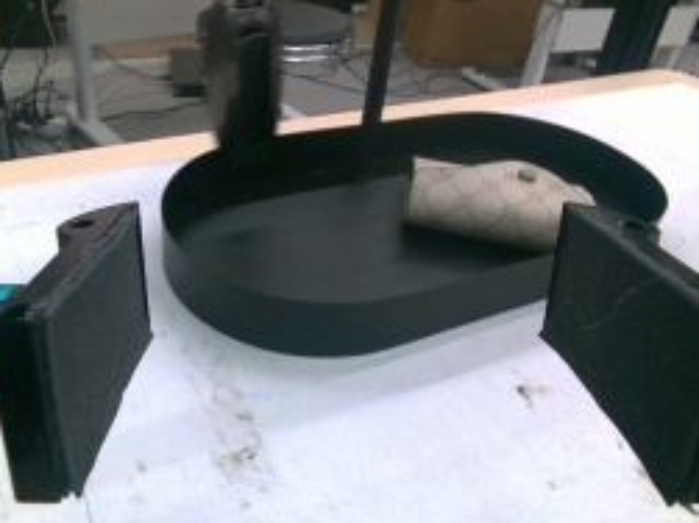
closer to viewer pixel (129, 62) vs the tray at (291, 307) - the tray at (291, 307)
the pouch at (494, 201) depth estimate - 331 mm
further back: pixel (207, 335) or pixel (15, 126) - pixel (15, 126)
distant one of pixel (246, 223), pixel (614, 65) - pixel (614, 65)
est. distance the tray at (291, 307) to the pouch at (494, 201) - 143 mm
